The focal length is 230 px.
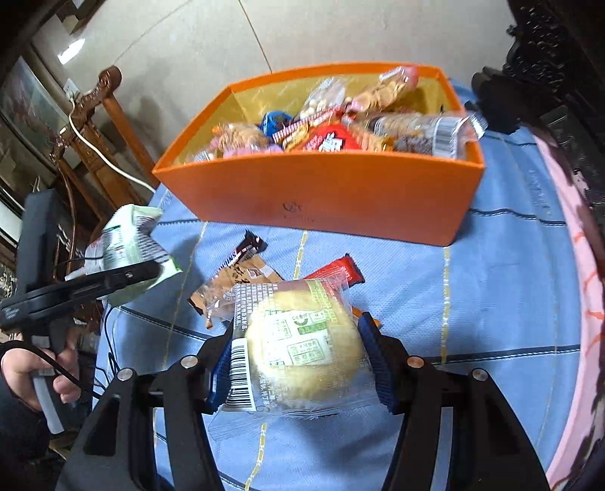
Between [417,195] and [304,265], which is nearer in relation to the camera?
[417,195]

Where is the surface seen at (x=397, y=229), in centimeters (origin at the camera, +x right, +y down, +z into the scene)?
(9.0, -2.7, 21.1)

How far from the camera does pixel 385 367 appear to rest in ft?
0.238

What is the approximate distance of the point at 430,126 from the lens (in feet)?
0.495

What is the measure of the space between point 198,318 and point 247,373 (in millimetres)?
212

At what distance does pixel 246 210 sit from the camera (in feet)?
0.849

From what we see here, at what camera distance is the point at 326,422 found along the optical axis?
176 millimetres

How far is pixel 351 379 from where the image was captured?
0.080 meters

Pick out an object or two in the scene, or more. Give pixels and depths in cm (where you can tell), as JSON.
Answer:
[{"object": "blue checked cloth", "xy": [511, 283]}, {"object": "brown packet", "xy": [235, 280]}, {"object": "dark bar", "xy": [250, 246], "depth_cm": 26.1}, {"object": "orange box", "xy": [321, 196], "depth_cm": 19.8}, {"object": "red bar", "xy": [335, 269]}, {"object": "white cable", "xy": [115, 168]}]

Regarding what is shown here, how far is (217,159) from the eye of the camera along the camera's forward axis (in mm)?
185

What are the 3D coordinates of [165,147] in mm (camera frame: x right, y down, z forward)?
(-446, -356, 596)

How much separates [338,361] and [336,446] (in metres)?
0.156

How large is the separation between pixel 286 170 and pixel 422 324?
0.181m

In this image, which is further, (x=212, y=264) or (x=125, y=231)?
(x=212, y=264)

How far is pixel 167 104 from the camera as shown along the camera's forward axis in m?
0.438

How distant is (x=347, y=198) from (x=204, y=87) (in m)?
0.480

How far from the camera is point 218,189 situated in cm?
22.7

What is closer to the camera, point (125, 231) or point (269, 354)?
point (269, 354)
